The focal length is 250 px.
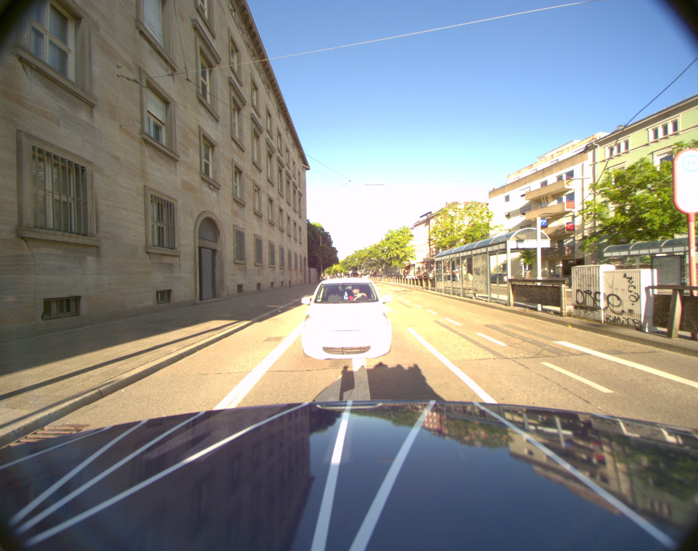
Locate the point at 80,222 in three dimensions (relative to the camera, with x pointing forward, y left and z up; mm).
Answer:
(6793, 7471, 1533)

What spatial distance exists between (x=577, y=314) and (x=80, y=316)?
13599 millimetres

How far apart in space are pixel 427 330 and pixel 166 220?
11009 millimetres

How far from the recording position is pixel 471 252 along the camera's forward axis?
12328mm

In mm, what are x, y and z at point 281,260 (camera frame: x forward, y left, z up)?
(25602, 7250, 1835)

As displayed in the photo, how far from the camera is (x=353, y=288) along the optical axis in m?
5.62

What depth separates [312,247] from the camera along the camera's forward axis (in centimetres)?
5121

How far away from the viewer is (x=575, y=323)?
667 centimetres

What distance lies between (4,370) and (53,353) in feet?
3.03

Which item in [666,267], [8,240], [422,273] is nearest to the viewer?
[8,240]

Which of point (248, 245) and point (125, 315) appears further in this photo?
point (248, 245)

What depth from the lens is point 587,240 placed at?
24153mm

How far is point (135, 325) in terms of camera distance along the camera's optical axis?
7.80 metres

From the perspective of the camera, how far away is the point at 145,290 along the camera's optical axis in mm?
8851

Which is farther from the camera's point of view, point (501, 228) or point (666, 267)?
point (501, 228)

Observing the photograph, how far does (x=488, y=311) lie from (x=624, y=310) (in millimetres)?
4444

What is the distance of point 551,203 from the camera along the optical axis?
32.9m

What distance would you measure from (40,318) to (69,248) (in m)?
1.84

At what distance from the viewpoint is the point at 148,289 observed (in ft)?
29.5

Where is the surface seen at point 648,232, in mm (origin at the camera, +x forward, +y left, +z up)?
(20264, -24602, 3823)

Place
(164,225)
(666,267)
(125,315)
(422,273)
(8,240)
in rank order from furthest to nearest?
(422,273) > (666,267) > (164,225) > (125,315) > (8,240)

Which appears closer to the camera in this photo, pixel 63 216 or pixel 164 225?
pixel 63 216

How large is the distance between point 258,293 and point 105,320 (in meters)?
12.0
